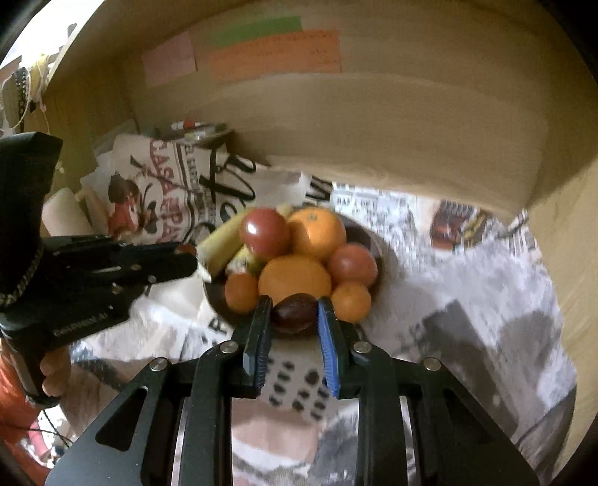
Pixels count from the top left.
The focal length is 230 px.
less depth (the spot at [349, 288] vs the spot at [339, 157]): spot at [349, 288]
depth at the spot at [176, 162] (millimetres): 275
camera-to-spot at [111, 360] distance (millimetres): 167
the spot at [349, 126] camera depth (millimetres): 278
the spot at [175, 311] camera depth (millimetres): 225
estimated 3D distance, the spot at [349, 126] to the spot at [175, 311] (millimetres): 318
distance camera to the spot at [444, 165] (millimetres): 255
